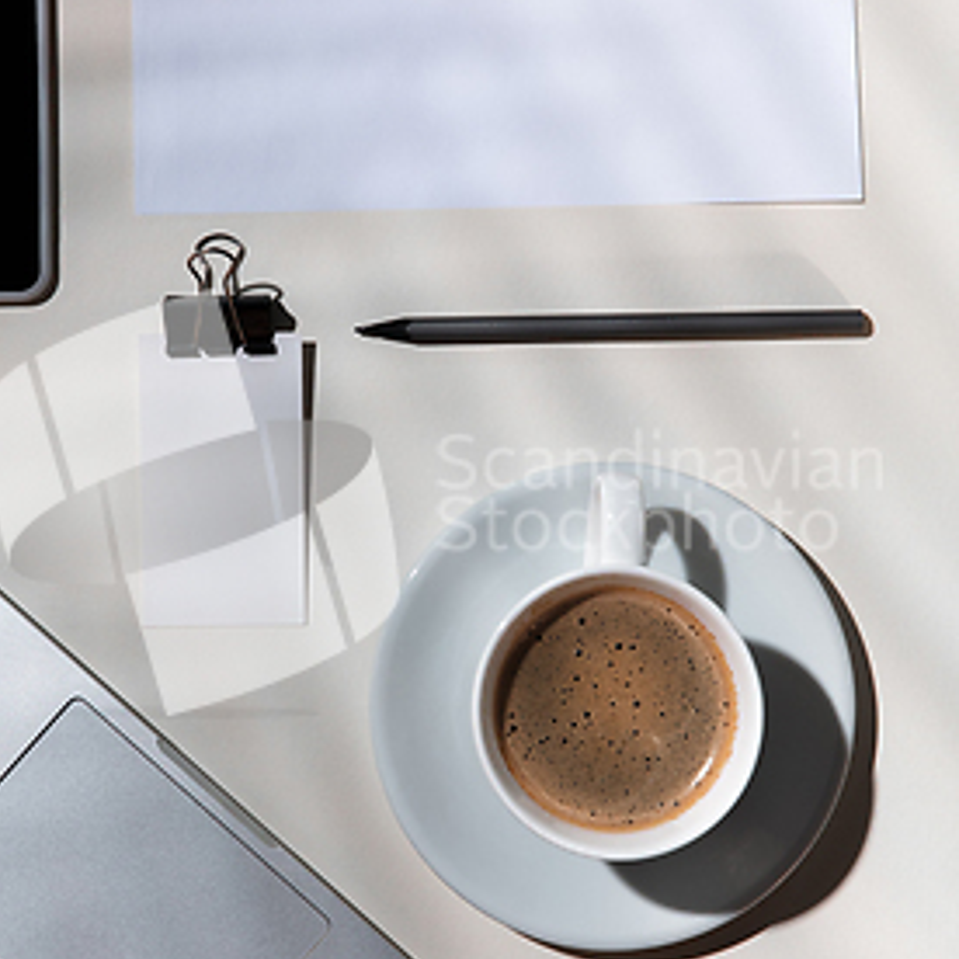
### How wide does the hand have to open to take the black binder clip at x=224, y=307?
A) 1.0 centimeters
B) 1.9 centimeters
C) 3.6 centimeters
C)

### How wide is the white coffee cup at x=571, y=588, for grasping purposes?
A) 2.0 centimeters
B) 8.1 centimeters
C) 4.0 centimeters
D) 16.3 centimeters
B)

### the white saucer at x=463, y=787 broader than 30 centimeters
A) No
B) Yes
A)

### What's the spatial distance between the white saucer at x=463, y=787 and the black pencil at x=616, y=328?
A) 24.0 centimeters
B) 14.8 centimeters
B)

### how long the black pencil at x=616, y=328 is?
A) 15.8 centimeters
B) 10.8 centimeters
A)

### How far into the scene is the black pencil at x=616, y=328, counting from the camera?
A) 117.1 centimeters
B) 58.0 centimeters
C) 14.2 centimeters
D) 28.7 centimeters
B)

